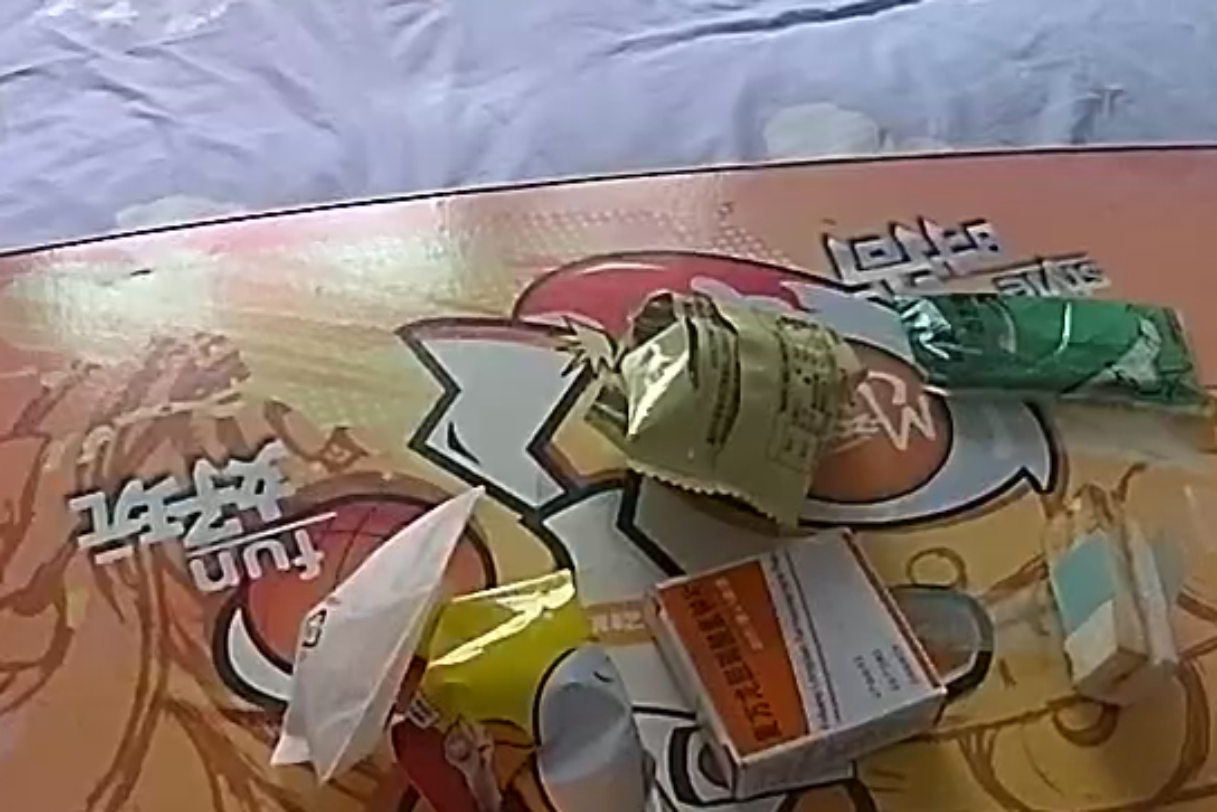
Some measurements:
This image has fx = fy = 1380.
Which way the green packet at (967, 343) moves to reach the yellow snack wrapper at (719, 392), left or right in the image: left.
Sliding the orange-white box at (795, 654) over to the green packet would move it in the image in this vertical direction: up.
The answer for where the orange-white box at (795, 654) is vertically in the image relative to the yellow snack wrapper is down.
